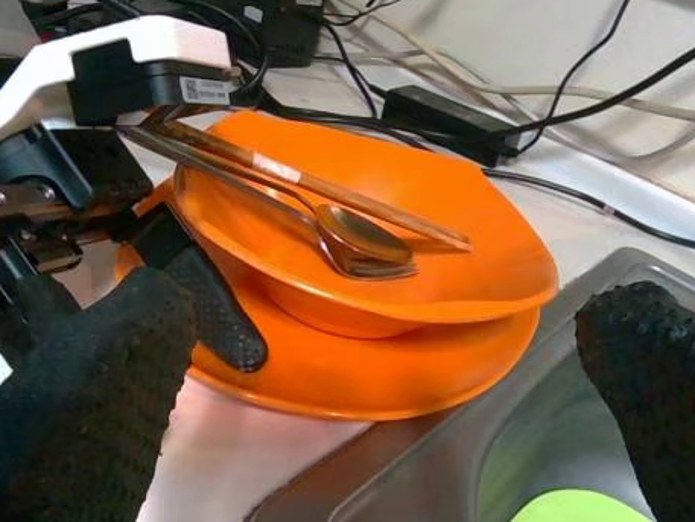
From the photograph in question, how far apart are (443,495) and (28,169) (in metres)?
0.196

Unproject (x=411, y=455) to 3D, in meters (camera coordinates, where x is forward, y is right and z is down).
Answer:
(0.251, 0.027, 0.081)

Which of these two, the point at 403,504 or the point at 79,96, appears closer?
the point at 79,96

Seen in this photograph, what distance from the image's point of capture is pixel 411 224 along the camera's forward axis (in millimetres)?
337

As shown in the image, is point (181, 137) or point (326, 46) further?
point (326, 46)

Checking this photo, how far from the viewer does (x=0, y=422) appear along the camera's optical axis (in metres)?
0.063

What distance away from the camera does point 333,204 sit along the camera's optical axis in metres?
0.313

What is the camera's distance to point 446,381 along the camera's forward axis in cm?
28.4

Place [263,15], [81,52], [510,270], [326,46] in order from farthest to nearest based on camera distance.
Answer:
[326,46] > [263,15] > [510,270] > [81,52]

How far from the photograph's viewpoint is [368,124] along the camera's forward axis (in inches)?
22.34

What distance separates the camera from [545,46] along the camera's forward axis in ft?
1.856

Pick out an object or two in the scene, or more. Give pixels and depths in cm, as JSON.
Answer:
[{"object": "orange plate", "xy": [376, 361], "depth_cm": 28.6}, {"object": "metal spoon", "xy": [350, 236], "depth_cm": 31.6}]

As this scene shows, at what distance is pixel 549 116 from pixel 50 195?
0.448 m

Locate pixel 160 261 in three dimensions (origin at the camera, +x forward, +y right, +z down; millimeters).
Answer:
(253, -78, 0)

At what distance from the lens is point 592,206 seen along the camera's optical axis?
54.9 centimetres

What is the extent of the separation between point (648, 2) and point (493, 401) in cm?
39.6

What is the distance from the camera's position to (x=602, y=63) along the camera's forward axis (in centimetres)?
53.2

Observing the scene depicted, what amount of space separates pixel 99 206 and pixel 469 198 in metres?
0.223
